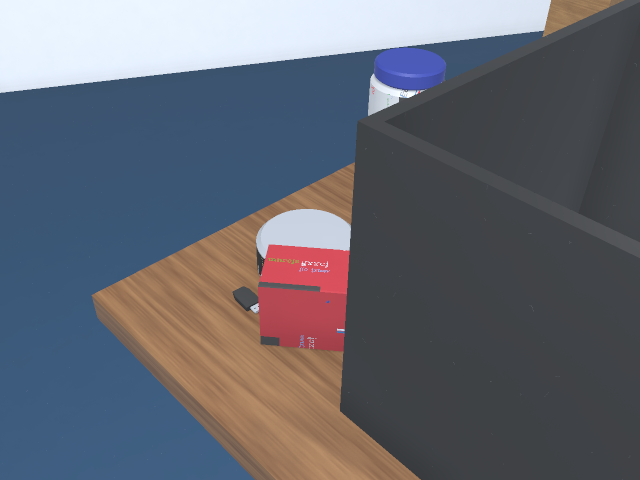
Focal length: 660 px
For pixel <168, 249> versus the plug at <247, 299>, closer to the camera is the plug at <247, 299>.
Straight-line distance, the plug at <247, 299> to the box at <303, 297>: 0.08 m.
Between pixel <376, 433> and pixel <440, 44>, the distance is 3.09 m.
In the real scene, pixel <515, 77> and pixel <331, 325> are separated by 0.21 m, point to point.
The camera's distance to the box at <303, 297> comes out to 0.46 m.
Between pixel <168, 249> and pixel <630, 278>, the distance is 1.79 m.
Comparing pixel <630, 278> and pixel <440, 44>, the more distant object is pixel <440, 44>.
